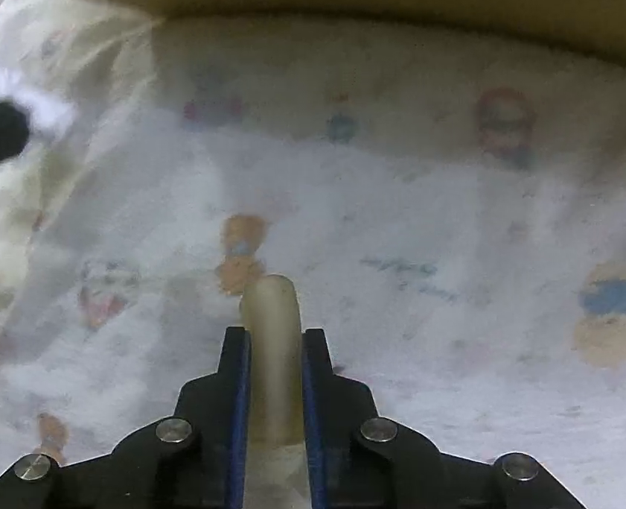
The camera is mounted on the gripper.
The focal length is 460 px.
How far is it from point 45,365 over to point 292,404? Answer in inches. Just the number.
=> 4.6
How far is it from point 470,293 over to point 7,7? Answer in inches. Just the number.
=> 11.5
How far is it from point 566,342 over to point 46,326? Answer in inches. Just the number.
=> 7.7
